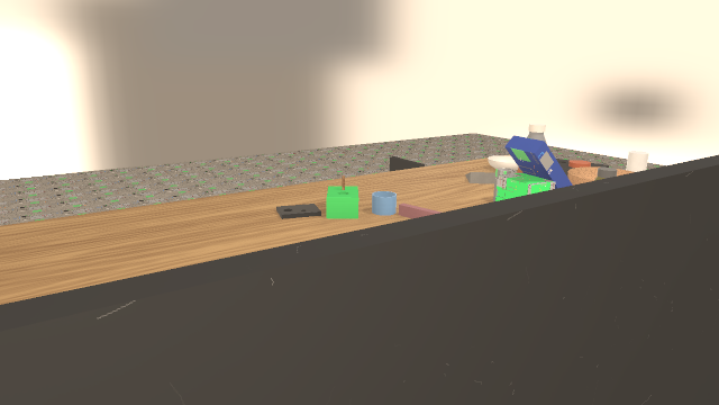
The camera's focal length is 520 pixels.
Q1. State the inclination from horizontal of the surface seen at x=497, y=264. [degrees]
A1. around 90 degrees

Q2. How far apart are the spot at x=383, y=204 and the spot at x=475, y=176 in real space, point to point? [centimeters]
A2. around 34.5cm

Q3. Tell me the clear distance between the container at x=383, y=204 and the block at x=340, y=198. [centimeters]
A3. around 2.6cm

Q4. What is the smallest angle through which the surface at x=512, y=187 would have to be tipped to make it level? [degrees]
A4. around 89 degrees

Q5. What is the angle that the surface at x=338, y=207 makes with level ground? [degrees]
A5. around 90 degrees

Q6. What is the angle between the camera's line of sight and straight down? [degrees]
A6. around 74 degrees

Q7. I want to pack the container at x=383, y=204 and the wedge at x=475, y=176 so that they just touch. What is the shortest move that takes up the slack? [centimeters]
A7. around 29.6cm

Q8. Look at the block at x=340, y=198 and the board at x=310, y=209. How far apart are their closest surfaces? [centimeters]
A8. around 1.0cm

